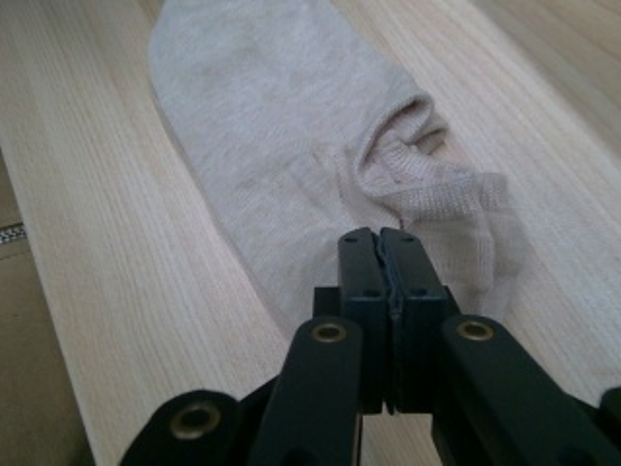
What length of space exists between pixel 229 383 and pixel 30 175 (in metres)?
0.124

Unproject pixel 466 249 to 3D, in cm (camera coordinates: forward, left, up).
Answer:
(10.3, -3.9, -0.4)

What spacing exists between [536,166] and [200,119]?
12.7cm

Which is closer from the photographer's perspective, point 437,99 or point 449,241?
point 449,241

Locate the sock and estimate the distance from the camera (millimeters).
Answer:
[288,146], 160 millimeters

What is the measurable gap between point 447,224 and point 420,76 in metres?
0.077

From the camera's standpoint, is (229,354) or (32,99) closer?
(229,354)

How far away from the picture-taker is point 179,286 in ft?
0.503

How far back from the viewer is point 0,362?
0.165 metres

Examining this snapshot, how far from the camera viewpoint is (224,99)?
6.80 inches

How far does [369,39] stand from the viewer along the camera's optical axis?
0.166 metres

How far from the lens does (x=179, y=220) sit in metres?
0.161

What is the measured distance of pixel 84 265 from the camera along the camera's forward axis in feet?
0.540

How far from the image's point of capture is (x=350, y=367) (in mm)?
54

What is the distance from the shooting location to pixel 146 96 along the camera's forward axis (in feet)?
0.598

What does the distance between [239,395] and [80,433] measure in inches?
2.31

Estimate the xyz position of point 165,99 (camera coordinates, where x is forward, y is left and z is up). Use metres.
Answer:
(0.179, 0.060, 0.055)
